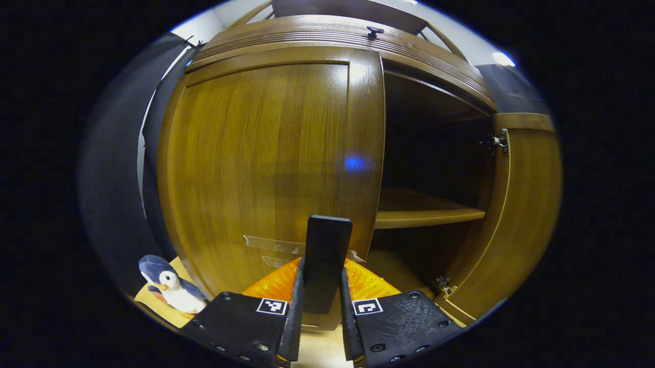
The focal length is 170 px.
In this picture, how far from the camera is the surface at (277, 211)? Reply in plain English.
From the viewpoint of this photo, the surface at (277, 211) is 6.3 in away.
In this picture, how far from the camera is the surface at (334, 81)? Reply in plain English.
From the viewpoint of this photo, the surface at (334, 81) is 5.2 in away.
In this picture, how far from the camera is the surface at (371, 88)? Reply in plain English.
From the viewpoint of this photo, the surface at (371, 88) is 5.2 in away.
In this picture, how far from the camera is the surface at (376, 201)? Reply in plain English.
From the viewpoint of this photo, the surface at (376, 201) is 6.0 in away.
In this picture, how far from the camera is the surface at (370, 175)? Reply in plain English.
From the viewpoint of this photo, the surface at (370, 175) is 5.9 in away.
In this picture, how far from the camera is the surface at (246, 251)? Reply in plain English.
From the viewpoint of this photo, the surface at (246, 251) is 6.7 in away.
